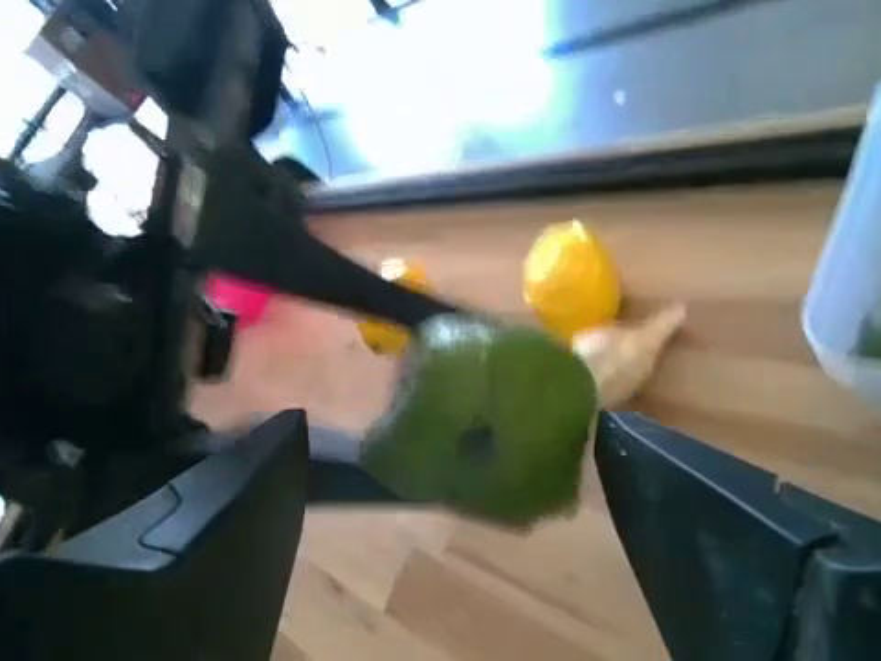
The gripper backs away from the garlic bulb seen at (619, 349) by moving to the left.
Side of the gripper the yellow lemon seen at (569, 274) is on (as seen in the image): right
